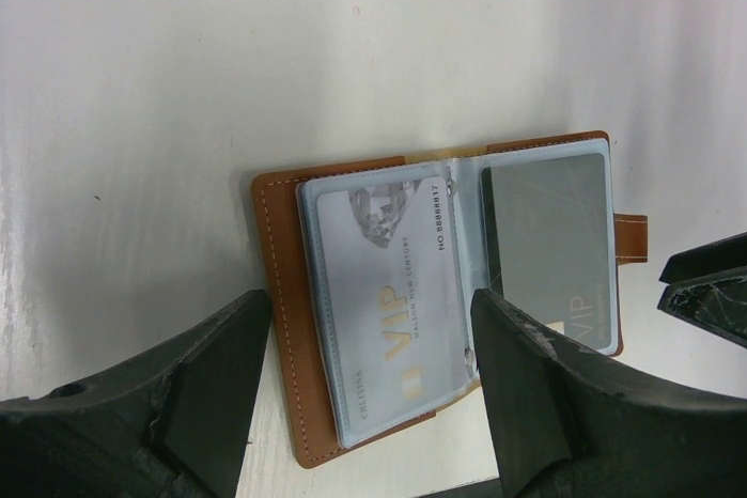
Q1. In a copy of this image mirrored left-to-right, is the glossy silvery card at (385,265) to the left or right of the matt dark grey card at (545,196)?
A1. right

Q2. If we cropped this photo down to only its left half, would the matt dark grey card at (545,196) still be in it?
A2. no

